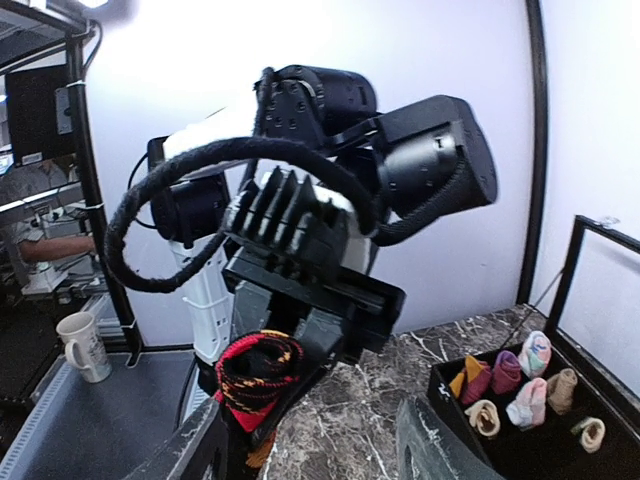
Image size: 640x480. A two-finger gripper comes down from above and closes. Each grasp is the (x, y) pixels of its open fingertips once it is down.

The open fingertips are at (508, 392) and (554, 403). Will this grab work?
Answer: Yes

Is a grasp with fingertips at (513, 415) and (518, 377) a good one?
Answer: No

